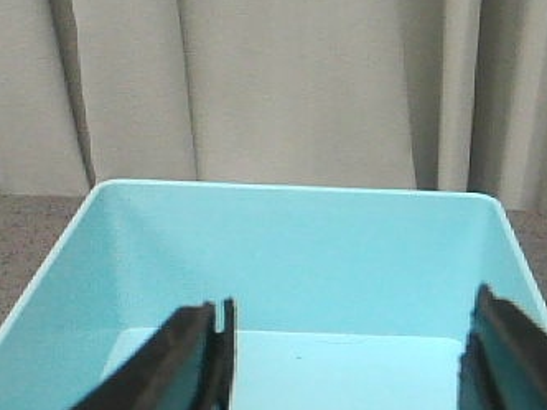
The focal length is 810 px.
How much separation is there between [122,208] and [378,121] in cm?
25.1

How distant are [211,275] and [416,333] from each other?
13.4cm

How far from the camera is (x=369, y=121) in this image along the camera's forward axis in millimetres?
654

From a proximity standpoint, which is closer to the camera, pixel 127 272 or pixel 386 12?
pixel 127 272

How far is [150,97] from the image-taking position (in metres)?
0.646

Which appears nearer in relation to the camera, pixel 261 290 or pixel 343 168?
pixel 261 290

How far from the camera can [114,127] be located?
661 millimetres

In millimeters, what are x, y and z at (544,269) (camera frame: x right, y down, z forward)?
(204, 49, 597)

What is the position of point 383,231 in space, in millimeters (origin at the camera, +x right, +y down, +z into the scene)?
(66, 16, 483)

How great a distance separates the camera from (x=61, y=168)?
690mm

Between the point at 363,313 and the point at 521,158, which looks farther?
the point at 521,158

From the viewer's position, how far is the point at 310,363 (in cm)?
49.0

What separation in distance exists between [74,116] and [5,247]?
0.408 ft

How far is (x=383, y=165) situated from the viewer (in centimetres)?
67.2

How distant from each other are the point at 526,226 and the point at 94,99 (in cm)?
36.5

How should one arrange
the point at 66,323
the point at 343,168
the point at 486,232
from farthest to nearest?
1. the point at 343,168
2. the point at 486,232
3. the point at 66,323

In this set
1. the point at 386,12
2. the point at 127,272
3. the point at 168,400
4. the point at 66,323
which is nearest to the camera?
the point at 168,400

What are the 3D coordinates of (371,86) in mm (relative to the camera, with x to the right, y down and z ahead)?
(79, -95, 640)

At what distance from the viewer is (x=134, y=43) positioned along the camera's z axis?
62.5 cm

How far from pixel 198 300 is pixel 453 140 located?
275mm

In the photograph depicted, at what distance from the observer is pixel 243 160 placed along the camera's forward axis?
0.688m

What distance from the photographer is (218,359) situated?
0.120m

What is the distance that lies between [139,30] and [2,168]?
175mm
